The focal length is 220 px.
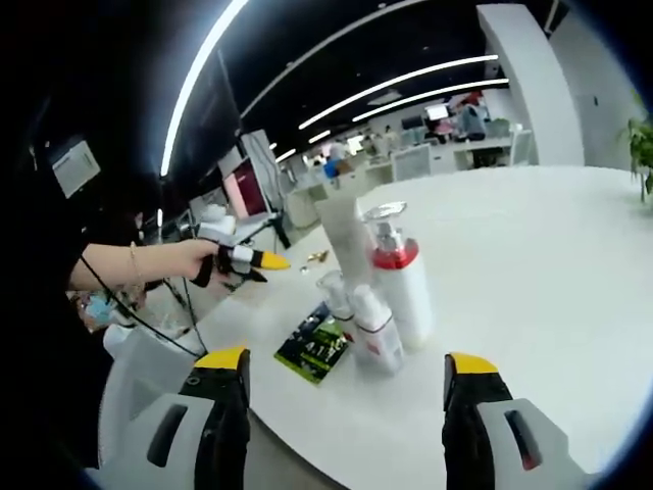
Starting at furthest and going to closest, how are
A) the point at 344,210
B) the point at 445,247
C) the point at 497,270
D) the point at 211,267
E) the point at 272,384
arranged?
the point at 445,247 → the point at 211,267 → the point at 497,270 → the point at 272,384 → the point at 344,210

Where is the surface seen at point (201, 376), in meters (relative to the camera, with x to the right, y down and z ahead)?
(-0.062, 0.055, 0.070)

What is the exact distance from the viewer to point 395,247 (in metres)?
0.182

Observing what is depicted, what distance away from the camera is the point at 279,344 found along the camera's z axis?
32.6 centimetres

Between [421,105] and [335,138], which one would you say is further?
[335,138]

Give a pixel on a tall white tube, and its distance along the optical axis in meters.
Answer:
[343,237], 0.214 meters

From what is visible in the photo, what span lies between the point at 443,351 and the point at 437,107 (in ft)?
17.915

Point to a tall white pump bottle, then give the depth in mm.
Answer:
(401,281), 185 mm

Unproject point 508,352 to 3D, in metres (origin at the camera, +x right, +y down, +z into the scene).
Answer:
(0.182, 0.107, 0.159)

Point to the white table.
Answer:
(531, 265)

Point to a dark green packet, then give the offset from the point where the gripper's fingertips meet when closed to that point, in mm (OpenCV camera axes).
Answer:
[318,350], offset (-40, 82, 153)

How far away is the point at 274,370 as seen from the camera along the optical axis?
0.902ft

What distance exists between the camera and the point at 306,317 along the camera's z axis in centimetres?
36.2

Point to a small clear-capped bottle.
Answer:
[333,290]

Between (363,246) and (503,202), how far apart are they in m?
0.511

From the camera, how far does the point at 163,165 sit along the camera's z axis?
254.5cm

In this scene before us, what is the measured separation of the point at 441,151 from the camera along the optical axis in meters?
2.079

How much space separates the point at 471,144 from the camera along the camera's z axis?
2031 millimetres

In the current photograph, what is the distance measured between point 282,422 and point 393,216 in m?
0.256

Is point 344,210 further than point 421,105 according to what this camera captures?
No

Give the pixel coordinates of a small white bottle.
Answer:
[374, 329]

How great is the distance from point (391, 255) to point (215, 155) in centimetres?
79.5

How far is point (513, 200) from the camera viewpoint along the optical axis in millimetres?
437
